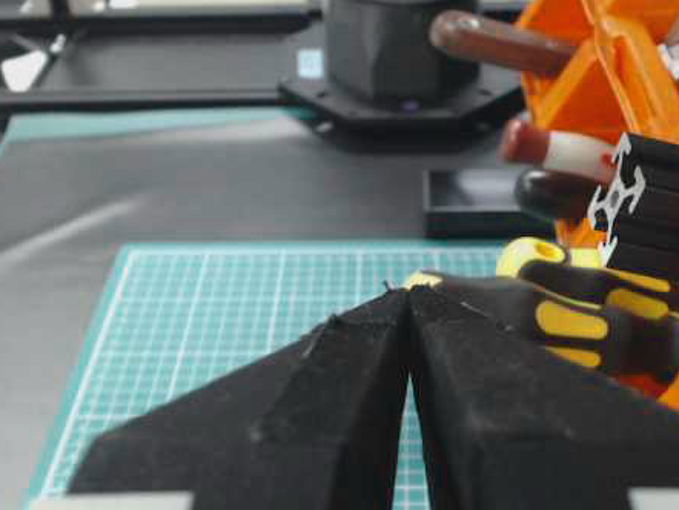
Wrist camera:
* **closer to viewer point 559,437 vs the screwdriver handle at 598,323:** point 559,437
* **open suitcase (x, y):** can't see any open suitcase
